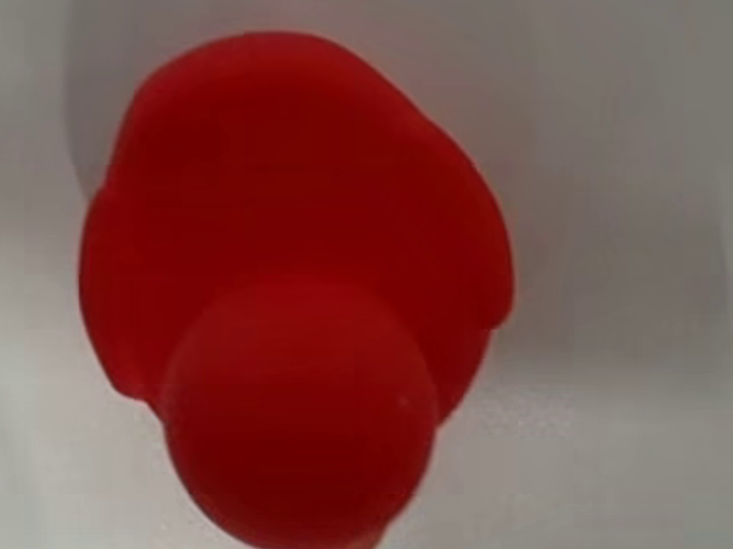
How far does the camera sit from the duck at (297, 292)? -> Approx. 0.104 m.
How far does the camera sit from the spot at pixel (19, 72)? -> Approx. 0.131 m.
How far does the camera sit from the spot at pixel (263, 241)? -> Approx. 0.109 m.
How far does the camera sit from the spot at pixel (524, 16)? -> Approx. 0.130 m.
How far does the camera sit from the spot at pixel (545, 388)? -> Approx. 0.141 m.
How far does the camera sit from the spot at pixel (11, 508)? -> Approx. 0.146 m.
How far does the spot at pixel (277, 494) lie from the point of view of this shot? -> Approx. 0.103 m.
